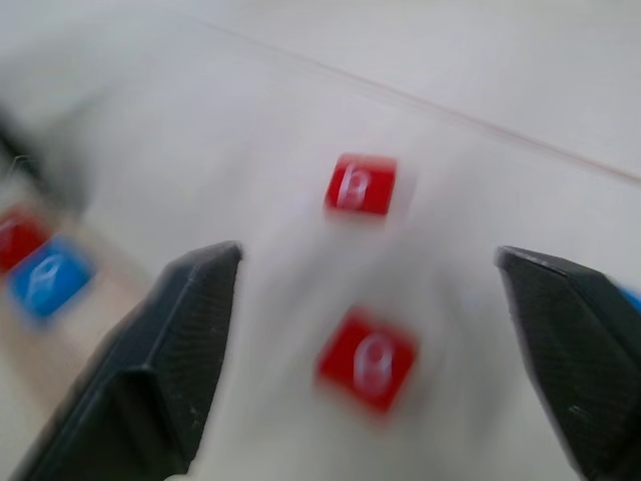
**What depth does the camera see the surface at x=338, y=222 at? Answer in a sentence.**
The surface at x=338, y=222 appears at a camera distance of 17.7 cm.

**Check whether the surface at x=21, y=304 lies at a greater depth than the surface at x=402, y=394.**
yep

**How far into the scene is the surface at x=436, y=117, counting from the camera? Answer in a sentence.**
From the lens, the surface at x=436, y=117 is about 19.9 cm away.

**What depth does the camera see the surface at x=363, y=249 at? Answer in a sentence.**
From the viewpoint of this photo, the surface at x=363, y=249 is 16.6 cm away.

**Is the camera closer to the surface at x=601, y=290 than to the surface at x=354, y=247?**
yep

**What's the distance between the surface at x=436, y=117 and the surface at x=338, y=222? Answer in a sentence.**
Measured in 3D, the distance from the surface at x=436, y=117 to the surface at x=338, y=222 is 7.7 cm.

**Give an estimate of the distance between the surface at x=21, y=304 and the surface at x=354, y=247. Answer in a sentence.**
Measured in 3D, the distance from the surface at x=21, y=304 to the surface at x=354, y=247 is 14.8 cm.

